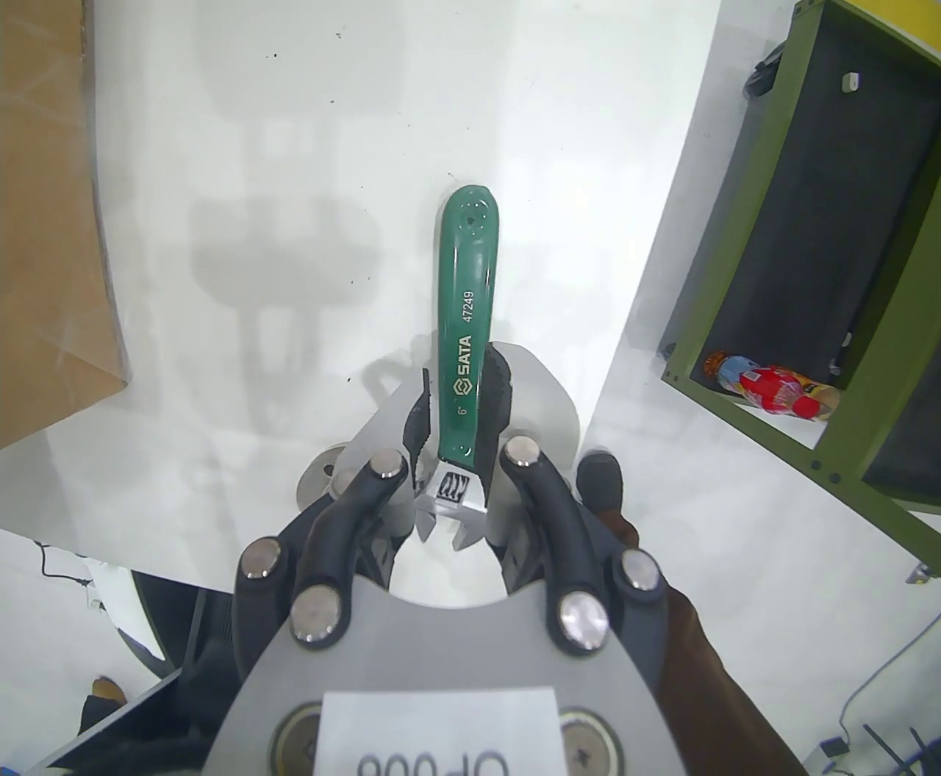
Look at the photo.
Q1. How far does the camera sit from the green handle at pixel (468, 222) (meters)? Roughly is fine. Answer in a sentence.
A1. The depth of the green handle at pixel (468, 222) is 0.12 meters.

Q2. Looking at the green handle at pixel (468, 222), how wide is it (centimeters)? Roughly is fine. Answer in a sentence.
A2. The estimated width of the green handle at pixel (468, 222) is 2 centimeters.

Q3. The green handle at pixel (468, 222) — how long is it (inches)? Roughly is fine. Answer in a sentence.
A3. The length of the green handle at pixel (468, 222) is about 4 inches.

